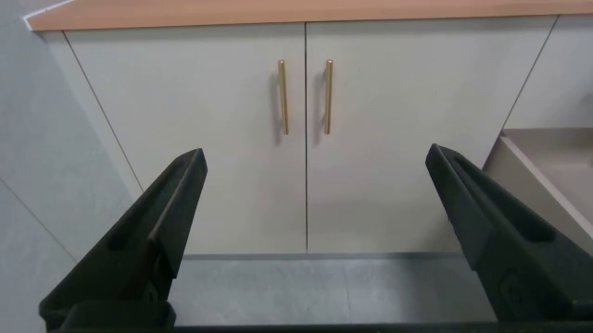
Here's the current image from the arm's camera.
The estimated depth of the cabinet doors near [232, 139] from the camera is 66 cm.
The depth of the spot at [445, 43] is 52 cm.
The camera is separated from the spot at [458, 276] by 101 cm.
